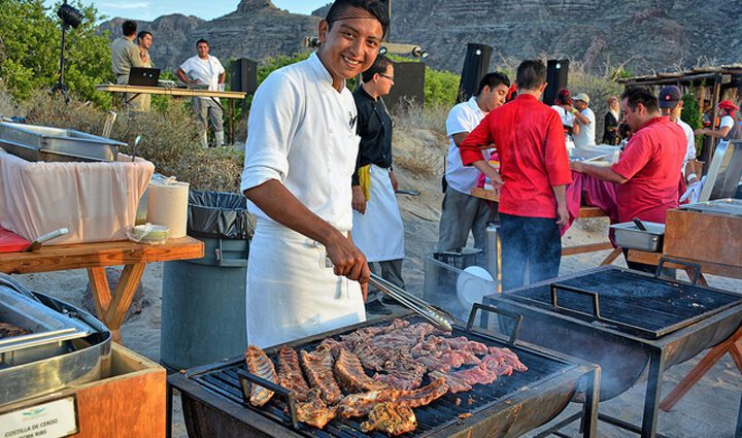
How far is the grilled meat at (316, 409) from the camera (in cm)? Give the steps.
Edge pixels: (299, 401), (324, 426)
Real size ≈ 10.3 cm
Size in pixels = √((324 - 299)² + (426 - 401)²) = 35 px
Focal length ≈ 660 px
Distance = focal length × real size / size in pixels = 660 × 10.3 / 35 = 194.2 cm
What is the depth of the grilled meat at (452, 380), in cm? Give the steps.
Edge pixels: (428, 373), (468, 390)
Real size ≈ 14.6 cm
Size in pixels = √((468 - 428)² + (390 - 373)²) = 43 px
Distance = focal length × real size / size in pixels = 660 × 14.6 / 43 = 224.1 cm
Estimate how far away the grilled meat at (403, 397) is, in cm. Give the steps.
Edge pixels: (337, 409), (448, 389)
Real size ≈ 34.3 cm
Size in pixels = √((448 - 337)² + (409 - 389)²) = 113 px
Distance = focal length × real size / size in pixels = 660 × 34.3 / 113 = 200.3 cm
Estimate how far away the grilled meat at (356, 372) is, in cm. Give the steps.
Edge pixels: (338, 348), (380, 390)
Real size ≈ 19.0 cm
Size in pixels = √((380 - 338)² + (390 - 348)²) = 59 px
Distance = focal length × real size / size in pixels = 660 × 19.0 / 59 = 212.5 cm
